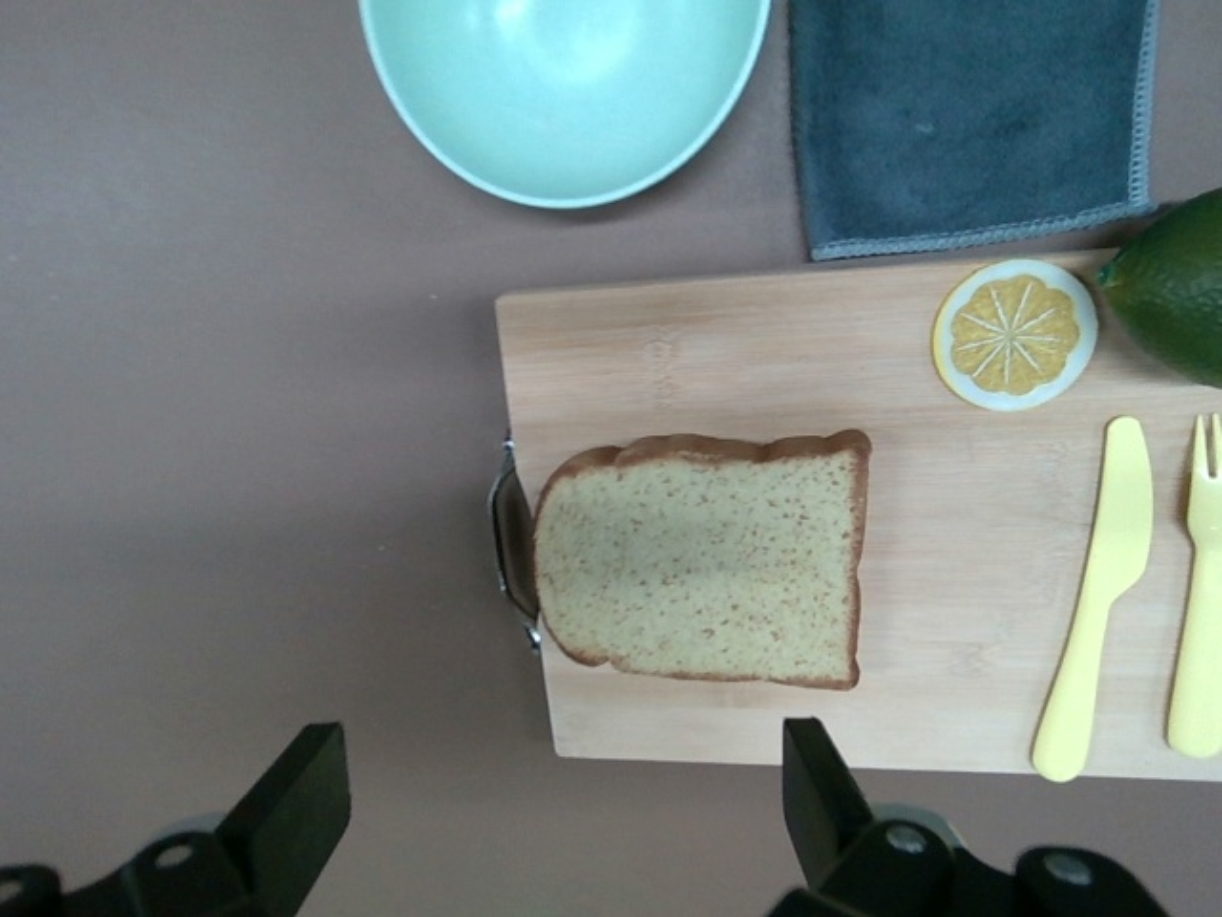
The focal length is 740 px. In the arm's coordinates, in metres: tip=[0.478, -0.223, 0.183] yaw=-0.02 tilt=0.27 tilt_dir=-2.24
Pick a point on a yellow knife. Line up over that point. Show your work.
Yellow knife: at (1117, 554)
Spot straight below the gripper: (647, 484)
Error right in the image ≈ 0.195 m
Error up in the image ≈ -0.026 m
Image right, in the arm's axes = (cos(yaw), sin(yaw)) = (cos(-0.02), sin(-0.02)) = (1.000, -0.020)
Image up, in the arm's axes = (-sin(yaw), cos(yaw)) = (0.020, 1.000)
Move = error right × image right + error up × image up = 0.195 × (1.000, -0.020) + (-0.026) × (0.020, 1.000) = (0.194, -0.030) m
Goal = tip + move = (0.478, -0.223) + (0.194, -0.030) = (0.672, -0.253) m
Length of the move = √(0.194² + (-0.030)²) = 0.196 m
Lined up before the move (within 0.02 m)? 0.196 ≥ 0.02, so no
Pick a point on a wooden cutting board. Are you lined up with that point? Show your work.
Wooden cutting board: at (982, 495)
Spot straight below the gripper: (647, 484)
Error right in the image ≈ 0.139 m
Error up in the image ≈ -0.003 m
Image right, in the arm's axes = (cos(yaw), sin(yaw)) = (cos(-0.02), sin(-0.02)) = (1.000, -0.020)
Image up, in the arm's axes = (-sin(yaw), cos(yaw)) = (0.020, 1.000)
Move = error right × image right + error up × image up = 0.139 × (1.000, -0.020) + (-0.003) × (0.020, 1.000) = (0.139, -0.006) m
Goal = tip + move = (0.478, -0.223) + (0.139, -0.006) = (0.617, -0.229) m
Length of the move = √(0.139² + (-0.006)²) = 0.139 m
Lined up (within 0.02 m)? 0.139 ≥ 0.02, so no
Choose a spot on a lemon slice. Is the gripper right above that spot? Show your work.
Lemon slice: at (1016, 329)
Spot straight below the gripper: (647, 484)
Error right in the image ≈ 0.140 m
Error up in the image ≈ 0.066 m
Image right, in the arm's axes = (cos(yaw), sin(yaw)) = (cos(-0.02), sin(-0.02)) = (1.000, -0.020)
Image up, in the arm's axes = (-sin(yaw), cos(yaw)) = (0.020, 1.000)
Move = error right × image right + error up × image up = 0.140 × (1.000, -0.020) + 0.066 × (0.020, 1.000) = (0.141, 0.063) m
Goal = tip + move = (0.478, -0.223) + (0.141, 0.063) = (0.619, -0.160) m
Length of the move = √(0.141² + 0.063²) = 0.154 m
Lined up (within 0.02 m)? 0.154 ≥ 0.02, so no
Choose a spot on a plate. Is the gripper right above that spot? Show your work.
Plate: at (562, 104)
Spot straight below the gripper: (647, 484)
Error right in the image ≈ -0.034 m
Error up in the image ≈ 0.147 m
Image right, in the arm's axes = (cos(yaw), sin(yaw)) = (cos(-0.02), sin(-0.02)) = (1.000, -0.020)
Image up, in the arm's axes = (-sin(yaw), cos(yaw)) = (0.020, 1.000)
Move = error right × image right + error up × image up = -0.034 × (1.000, -0.020) + 0.147 × (0.020, 1.000) = (-0.031, 0.148) m
Goal = tip + move = (0.478, -0.223) + (-0.031, 0.148) = (0.447, -0.075) m
Length of the move = √((-0.031)² + 0.148²) = 0.151 m
Lined up (within 0.02 m)? 0.151 ≥ 0.02, so no
